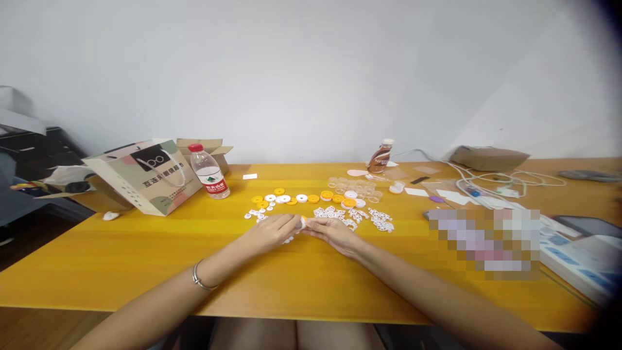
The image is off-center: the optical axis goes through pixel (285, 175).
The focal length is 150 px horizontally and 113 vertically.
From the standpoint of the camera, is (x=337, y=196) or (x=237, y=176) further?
(x=237, y=176)

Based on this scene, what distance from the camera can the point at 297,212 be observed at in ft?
1.383

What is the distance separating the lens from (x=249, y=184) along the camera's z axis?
1.831 ft

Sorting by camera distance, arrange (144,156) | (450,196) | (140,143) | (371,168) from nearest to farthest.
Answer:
(144,156) < (140,143) < (450,196) < (371,168)

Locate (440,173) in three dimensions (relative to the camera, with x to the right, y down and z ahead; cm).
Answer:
(57.5, -1.2, 56.9)

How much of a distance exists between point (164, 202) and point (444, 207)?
0.769 metres

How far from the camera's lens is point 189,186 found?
0.496 meters

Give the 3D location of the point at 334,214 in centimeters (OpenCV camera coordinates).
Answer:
(12.8, 13.4, 39.7)

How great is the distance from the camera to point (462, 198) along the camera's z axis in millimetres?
445

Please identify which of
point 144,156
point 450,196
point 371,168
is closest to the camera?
point 144,156

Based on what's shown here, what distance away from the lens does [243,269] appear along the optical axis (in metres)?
0.285

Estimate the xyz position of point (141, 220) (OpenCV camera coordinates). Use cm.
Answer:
(-39.2, 16.2, 41.6)

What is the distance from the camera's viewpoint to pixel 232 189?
21.18 inches

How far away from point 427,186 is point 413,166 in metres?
0.165

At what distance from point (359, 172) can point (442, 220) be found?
0.283 m

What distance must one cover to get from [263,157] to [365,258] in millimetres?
1237

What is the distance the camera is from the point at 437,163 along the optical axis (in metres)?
0.641

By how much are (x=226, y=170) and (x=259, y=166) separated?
5.41 inches

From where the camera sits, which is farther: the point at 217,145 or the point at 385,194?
the point at 217,145

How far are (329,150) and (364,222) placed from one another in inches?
37.56

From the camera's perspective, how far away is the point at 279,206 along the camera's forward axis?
1.450 feet

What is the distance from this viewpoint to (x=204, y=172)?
0.419 m

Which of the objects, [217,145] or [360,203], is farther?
[217,145]
